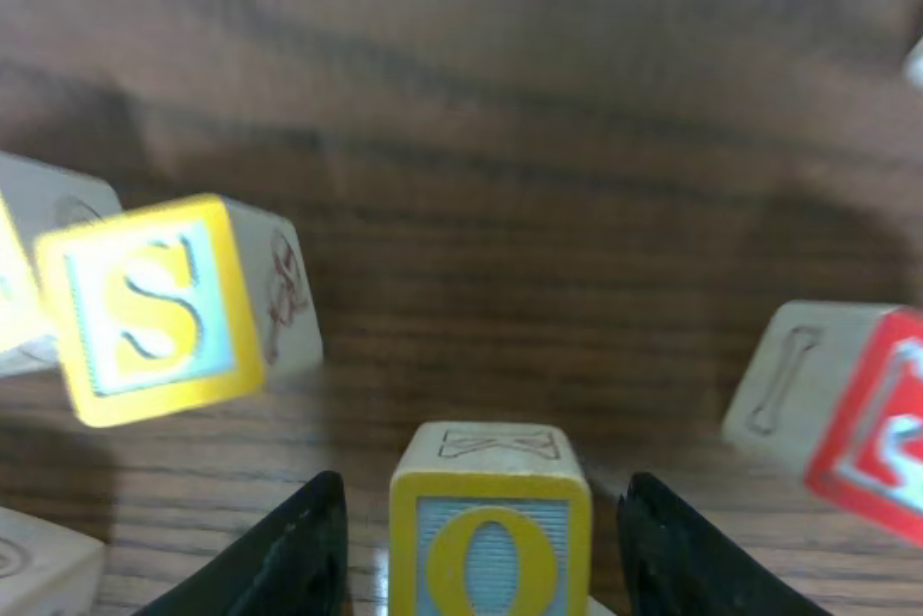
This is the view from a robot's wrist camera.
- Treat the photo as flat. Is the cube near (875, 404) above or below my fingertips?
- above
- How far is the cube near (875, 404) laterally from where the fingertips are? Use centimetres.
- 5.9 cm right
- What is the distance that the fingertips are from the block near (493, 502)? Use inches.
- 0.6 in
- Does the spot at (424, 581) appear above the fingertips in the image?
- no
